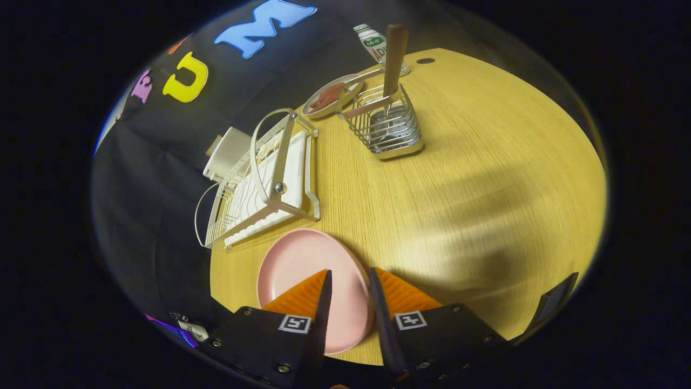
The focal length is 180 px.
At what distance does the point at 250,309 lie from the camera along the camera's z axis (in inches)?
2.49

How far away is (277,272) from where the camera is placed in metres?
0.243

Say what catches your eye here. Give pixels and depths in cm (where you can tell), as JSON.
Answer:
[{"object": "white bottle", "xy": [373, 43]}, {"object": "pink plate", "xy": [302, 270], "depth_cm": 21.7}, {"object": "white box", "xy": [227, 153], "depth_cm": 46.3}, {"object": "wooden table", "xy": [486, 178], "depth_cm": 13.4}, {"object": "small dish", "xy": [329, 97], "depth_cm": 40.1}, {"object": "white dish rack", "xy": [264, 178]}]

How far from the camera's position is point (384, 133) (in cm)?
20.9

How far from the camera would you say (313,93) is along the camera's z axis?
54.7 cm

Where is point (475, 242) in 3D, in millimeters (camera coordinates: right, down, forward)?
(105, 39, 118)

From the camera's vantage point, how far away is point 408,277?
139 millimetres

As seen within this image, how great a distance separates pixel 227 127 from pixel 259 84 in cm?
28.9

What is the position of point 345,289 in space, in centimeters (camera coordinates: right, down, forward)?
(-0.6, 10.8, 16.8)

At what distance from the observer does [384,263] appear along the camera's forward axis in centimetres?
16.1

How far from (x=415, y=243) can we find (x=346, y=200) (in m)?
0.115

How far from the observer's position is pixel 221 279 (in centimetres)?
42.2

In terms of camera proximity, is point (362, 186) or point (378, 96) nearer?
point (362, 186)

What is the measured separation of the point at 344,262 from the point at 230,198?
1.783 feet

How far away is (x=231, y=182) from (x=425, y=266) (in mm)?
613

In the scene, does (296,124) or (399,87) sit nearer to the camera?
(399,87)

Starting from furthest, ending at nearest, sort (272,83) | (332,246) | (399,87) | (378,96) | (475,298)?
1. (272,83)
2. (378,96)
3. (332,246)
4. (399,87)
5. (475,298)

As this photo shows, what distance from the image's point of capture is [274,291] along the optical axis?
23.1 centimetres
